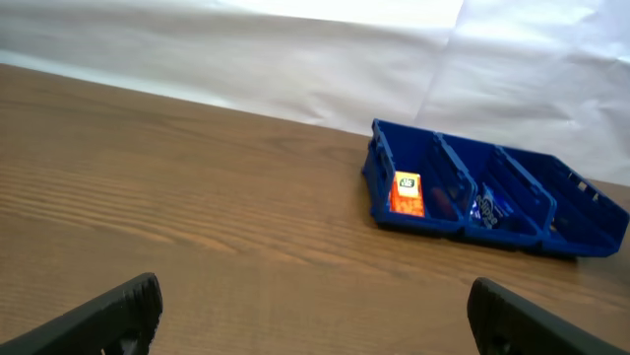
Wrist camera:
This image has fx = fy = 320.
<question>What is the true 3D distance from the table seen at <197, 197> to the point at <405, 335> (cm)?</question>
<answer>26.4 centimeters.</answer>
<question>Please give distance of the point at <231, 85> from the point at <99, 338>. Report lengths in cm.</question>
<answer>54.6 centimeters.</answer>
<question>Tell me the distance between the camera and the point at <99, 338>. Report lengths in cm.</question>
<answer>7.6 centimeters.</answer>
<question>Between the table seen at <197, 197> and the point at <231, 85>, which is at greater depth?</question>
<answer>The point at <231, 85>.</answer>
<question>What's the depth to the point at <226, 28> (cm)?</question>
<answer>52.2 centimeters.</answer>
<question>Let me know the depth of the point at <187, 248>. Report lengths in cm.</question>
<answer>31.2 centimeters.</answer>
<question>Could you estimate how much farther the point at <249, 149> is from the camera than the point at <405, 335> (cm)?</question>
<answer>22.2 centimeters.</answer>
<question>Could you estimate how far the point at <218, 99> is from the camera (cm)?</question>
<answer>59.0 centimeters.</answer>
